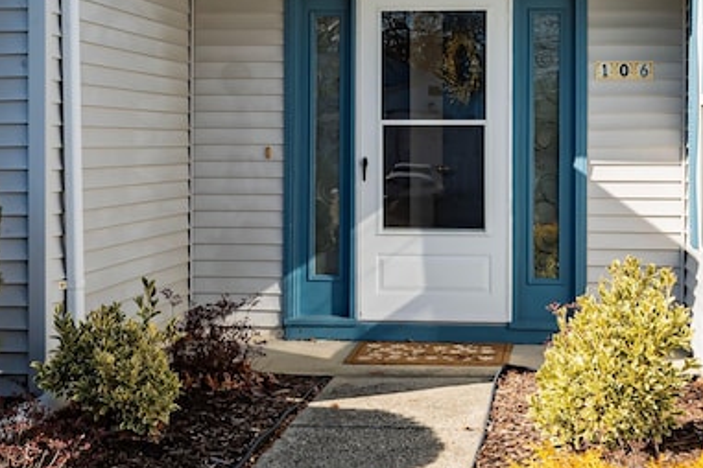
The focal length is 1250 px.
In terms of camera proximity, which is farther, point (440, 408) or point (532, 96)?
point (532, 96)

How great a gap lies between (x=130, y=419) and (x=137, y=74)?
2.65 m

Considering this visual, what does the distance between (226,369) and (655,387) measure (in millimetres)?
2598

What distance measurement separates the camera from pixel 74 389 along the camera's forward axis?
5.90 metres

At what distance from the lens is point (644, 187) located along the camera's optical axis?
8588 millimetres

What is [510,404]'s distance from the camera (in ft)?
22.3

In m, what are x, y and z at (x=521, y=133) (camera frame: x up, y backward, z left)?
(0.71, -8.73, -1.19)

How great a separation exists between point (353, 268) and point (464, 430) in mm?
2788

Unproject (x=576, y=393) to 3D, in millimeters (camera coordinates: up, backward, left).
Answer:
(-718, -5640, -1014)

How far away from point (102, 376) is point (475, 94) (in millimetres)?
3921

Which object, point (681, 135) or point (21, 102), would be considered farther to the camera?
point (681, 135)

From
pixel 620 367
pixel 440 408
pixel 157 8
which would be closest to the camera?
pixel 620 367

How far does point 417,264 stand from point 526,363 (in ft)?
4.02

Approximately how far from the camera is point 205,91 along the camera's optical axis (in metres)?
9.02

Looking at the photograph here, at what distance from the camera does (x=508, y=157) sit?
875 cm

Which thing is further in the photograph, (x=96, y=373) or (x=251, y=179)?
(x=251, y=179)

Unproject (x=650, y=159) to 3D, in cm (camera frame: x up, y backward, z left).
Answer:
(52, -857, -207)

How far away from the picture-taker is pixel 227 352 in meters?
7.15

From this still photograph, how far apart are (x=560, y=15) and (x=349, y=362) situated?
2836mm

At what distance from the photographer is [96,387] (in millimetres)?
5874

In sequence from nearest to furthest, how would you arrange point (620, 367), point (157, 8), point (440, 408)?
point (620, 367), point (440, 408), point (157, 8)

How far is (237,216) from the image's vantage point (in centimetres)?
905

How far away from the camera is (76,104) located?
21.5 ft
